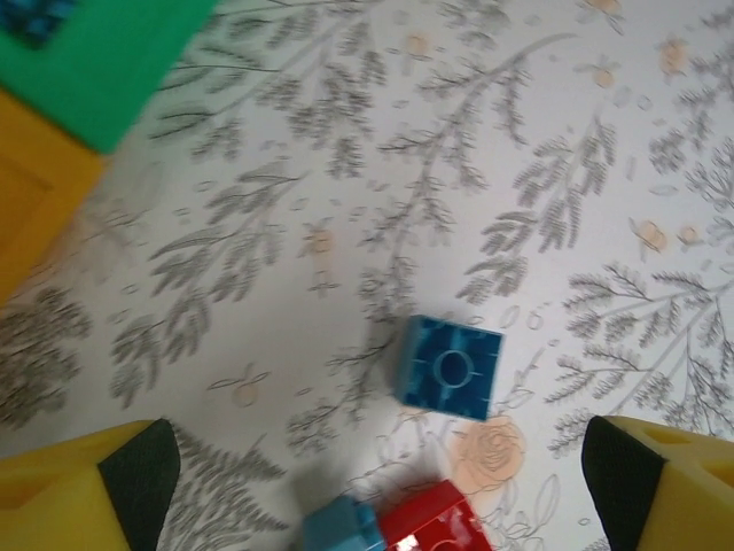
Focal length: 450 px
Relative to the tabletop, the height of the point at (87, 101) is 3.8cm.
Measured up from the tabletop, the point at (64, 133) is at 3.7cm.
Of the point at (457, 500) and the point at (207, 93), the point at (457, 500) is higher.
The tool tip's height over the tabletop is 8.0cm.
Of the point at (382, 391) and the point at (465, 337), the point at (382, 391) is lower.
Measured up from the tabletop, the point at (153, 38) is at 3.6cm.
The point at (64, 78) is 4.1cm above the tabletop.
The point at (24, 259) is 2.4cm above the tabletop.
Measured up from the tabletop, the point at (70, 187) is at 2.9cm.
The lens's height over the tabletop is 17.6cm.
